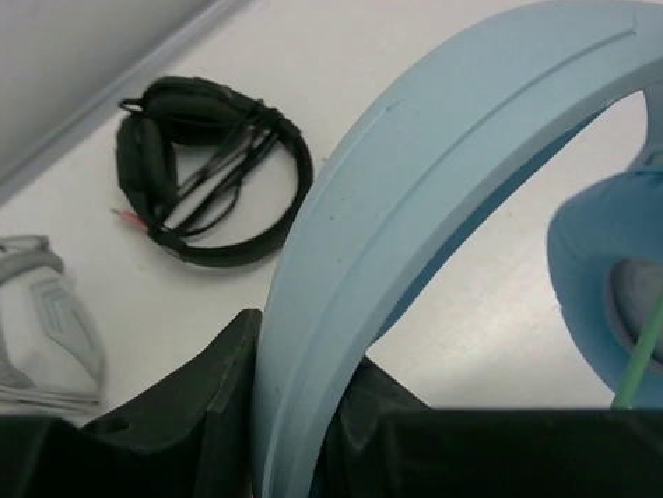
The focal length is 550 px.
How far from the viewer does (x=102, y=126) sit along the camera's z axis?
568 millimetres

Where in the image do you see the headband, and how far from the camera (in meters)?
[420, 185], 0.085 meters

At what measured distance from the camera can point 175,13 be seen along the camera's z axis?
61.7cm

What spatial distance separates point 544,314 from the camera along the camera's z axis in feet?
1.437

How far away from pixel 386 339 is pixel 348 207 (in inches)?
14.31

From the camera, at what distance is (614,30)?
0.093m

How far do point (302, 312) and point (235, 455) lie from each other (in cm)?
2.6

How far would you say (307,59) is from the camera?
1.850ft

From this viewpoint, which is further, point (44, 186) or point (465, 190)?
point (44, 186)

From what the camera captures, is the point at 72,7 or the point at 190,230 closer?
the point at 190,230

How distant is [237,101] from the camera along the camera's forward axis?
0.499 m

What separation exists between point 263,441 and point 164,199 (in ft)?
1.369

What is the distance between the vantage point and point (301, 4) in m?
0.592

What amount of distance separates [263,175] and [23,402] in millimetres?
277

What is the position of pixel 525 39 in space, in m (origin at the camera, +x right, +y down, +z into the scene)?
(0.034, -0.037, 0.099)

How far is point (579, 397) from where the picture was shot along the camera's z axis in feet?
1.351

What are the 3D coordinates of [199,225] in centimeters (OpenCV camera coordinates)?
(-12.3, -2.1, 50.6)

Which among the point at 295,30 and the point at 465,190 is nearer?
the point at 465,190
